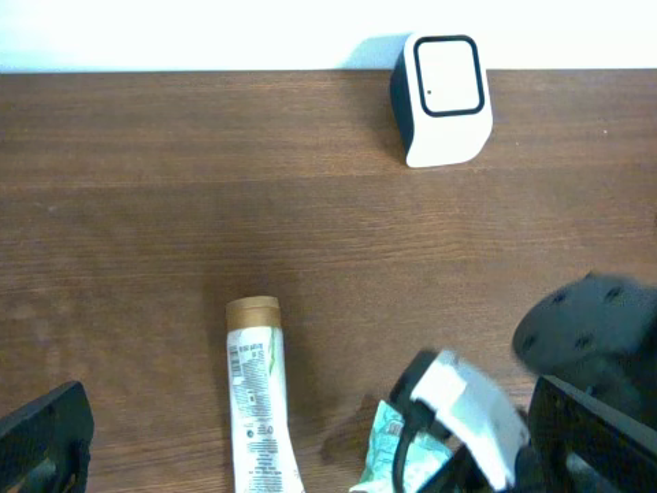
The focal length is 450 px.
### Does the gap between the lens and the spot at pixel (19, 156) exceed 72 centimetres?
No.

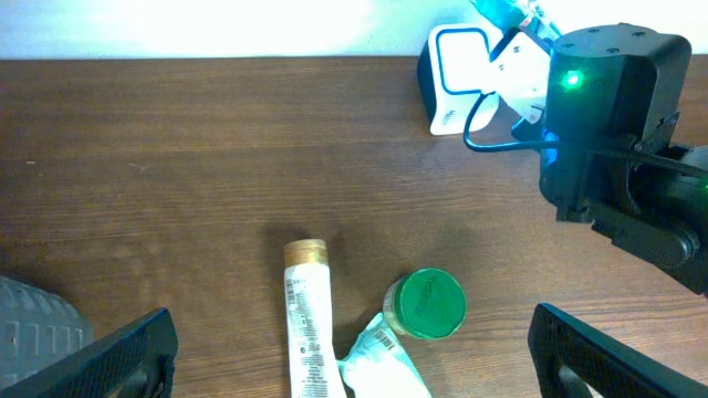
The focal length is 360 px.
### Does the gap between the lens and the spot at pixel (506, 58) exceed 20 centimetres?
Yes.

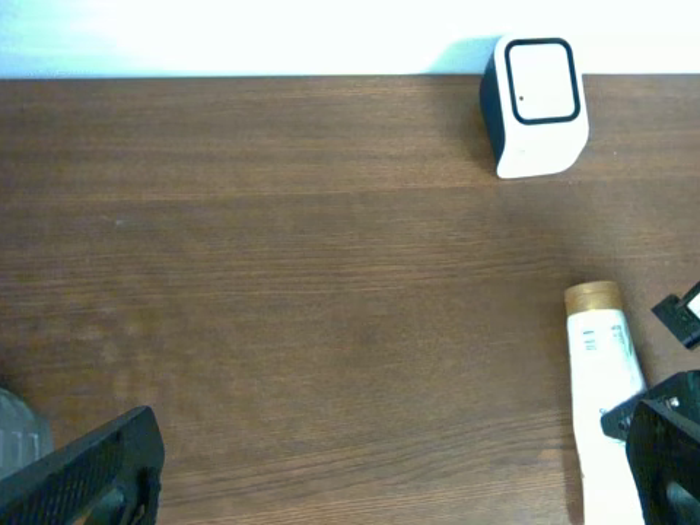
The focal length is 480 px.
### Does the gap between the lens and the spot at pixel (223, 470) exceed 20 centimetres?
Yes.

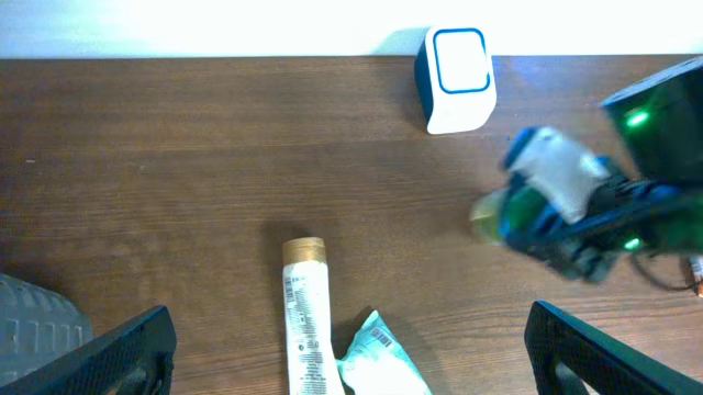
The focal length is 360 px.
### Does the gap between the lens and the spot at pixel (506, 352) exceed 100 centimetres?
No.

